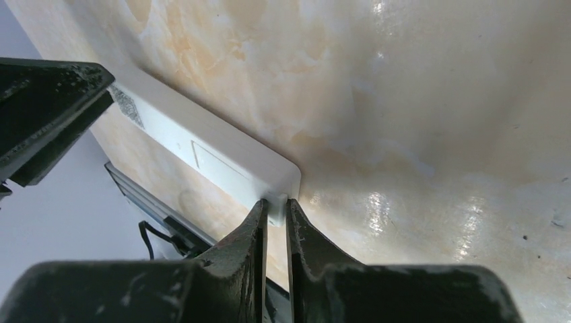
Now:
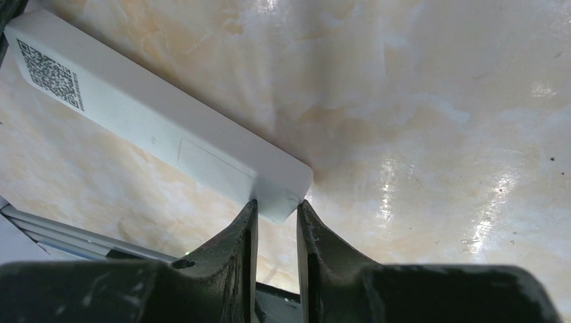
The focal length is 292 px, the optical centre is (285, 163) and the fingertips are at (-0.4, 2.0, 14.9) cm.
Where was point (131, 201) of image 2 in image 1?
[179, 180]
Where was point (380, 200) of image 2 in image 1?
[361, 233]
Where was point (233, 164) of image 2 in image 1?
[235, 168]
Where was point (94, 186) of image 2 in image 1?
[157, 161]
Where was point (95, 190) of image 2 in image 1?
[157, 164]
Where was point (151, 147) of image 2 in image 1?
[177, 151]
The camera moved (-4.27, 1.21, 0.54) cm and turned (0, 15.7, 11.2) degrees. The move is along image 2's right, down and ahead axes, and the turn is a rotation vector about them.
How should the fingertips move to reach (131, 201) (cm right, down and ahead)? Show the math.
In image 1: (179, 180)
Lens distortion: small
With the camera's turn undone = (179, 180) rotated by (0, -15.7, -11.2) degrees = (83, 215)
Shift in x = 83 - 131 = -48 px
Pixels from centre = 83 - 285 = -202 px
Depth = (focal length * move right - pixels from centre * move ahead) / shift = (292 * (-4.27) - (-202) * 0.54) / (-48) = (-1246.84 - (-109.08)) / (-48) = -1137.76 / (-48) = 23.7 cm
Right of the camera = (x - centre x) * depth / focal length = (131 - 285) * 23.7 / 292 = -12.5 cm
Down from the camera = (y - centre y) * depth / focal length = (201 - 163) * 23.7 / 292 = 3.1 cm
Offset = (right, down, depth) - fingertips = (-12.5, 3.1, 23.7) - (-0.4, 2.0, 14.9) = (-12.1, 1.1, 8.8) cm
Between the fingers? no
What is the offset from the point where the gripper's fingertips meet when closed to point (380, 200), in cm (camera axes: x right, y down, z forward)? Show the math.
In image 1: (361, 233)
Lens distortion: small
With the camera's turn undone = (361, 233) rotated by (0, -15.7, -11.2) degrees = (291, 223)
Shift in x = 291 - 380 = -89 px
Pixels from centre = 291 - 285 = 6 px
Depth = (focal length * move right - pixels from centre * move ahead) / shift = (292 * (-4.27) - 6 * 0.54) / (-89) = (-1246.84 - 3.24) / (-89) = -1250.08 / (-89) = 14.0 cm
Right of the camera = (x - centre x) * depth / focal length = (380 - 285) * 14.0 / 292 = 4.6 cm
Down from the camera = (y - centre y) * depth / focal length = (200 - 163) * 14.0 / 292 = 1.8 cm
Offset = (right, down, depth) - fingertips = (4.6, 1.8, 14.0) - (-0.4, 2.0, 14.9) = (5.0, -0.2, -0.9) cm
Between the fingers? maybe
